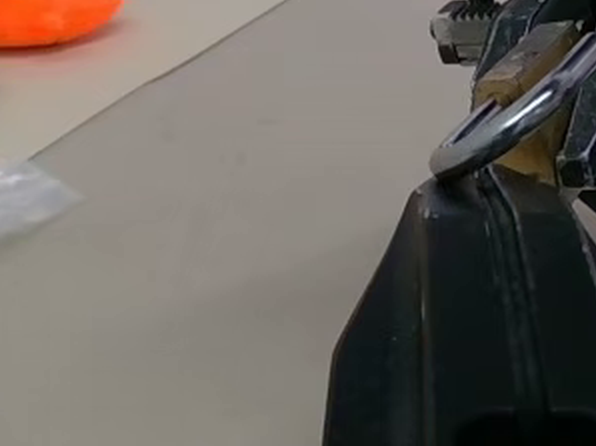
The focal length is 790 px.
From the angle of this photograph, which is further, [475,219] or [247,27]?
[247,27]

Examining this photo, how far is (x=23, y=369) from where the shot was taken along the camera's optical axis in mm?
249

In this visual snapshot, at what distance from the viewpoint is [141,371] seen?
0.820ft

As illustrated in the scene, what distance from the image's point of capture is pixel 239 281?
28.6 cm

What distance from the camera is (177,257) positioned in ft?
0.97

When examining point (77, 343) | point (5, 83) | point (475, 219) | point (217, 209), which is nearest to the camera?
point (475, 219)

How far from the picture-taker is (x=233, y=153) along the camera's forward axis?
0.36 meters

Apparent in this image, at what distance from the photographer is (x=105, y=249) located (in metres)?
0.30

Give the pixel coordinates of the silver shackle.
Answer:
(527, 103)

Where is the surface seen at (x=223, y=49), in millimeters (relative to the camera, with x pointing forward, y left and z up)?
(464, 43, 102)

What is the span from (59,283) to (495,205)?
0.23 metres

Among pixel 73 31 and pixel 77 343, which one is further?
pixel 73 31

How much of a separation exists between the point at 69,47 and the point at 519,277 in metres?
0.43

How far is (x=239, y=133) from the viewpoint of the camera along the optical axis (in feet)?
1.24

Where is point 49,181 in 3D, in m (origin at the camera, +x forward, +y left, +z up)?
(0.329, 0.098, 0.017)

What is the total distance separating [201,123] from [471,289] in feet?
1.08

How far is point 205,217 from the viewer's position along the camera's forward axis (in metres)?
0.32

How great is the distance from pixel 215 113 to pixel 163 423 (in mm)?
195
